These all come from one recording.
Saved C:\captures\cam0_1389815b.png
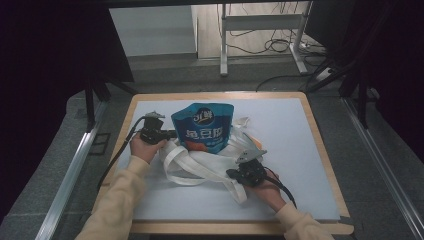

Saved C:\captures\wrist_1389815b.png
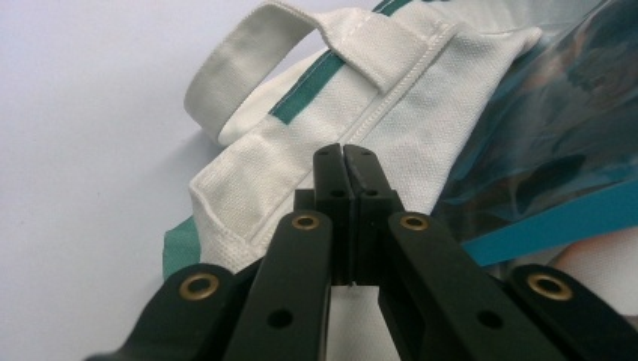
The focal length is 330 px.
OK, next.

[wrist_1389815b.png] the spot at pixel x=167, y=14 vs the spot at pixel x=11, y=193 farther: the spot at pixel x=167, y=14
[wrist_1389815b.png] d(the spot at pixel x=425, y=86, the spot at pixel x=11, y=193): 20 centimeters
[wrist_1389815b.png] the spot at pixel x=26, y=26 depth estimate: 19 centimeters
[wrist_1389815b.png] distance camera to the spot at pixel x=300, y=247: 7 centimeters
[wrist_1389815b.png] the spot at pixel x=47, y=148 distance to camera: 17 centimeters
